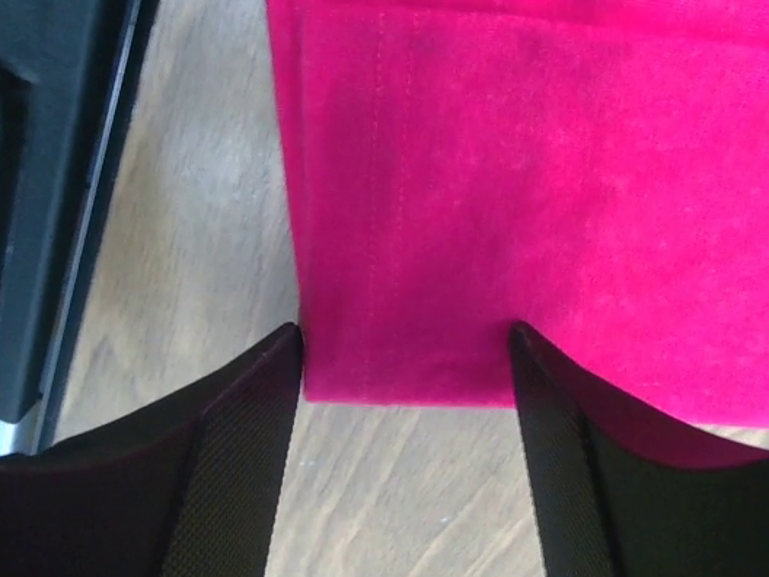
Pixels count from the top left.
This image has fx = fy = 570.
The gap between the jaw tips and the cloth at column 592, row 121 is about 0.069 metres.
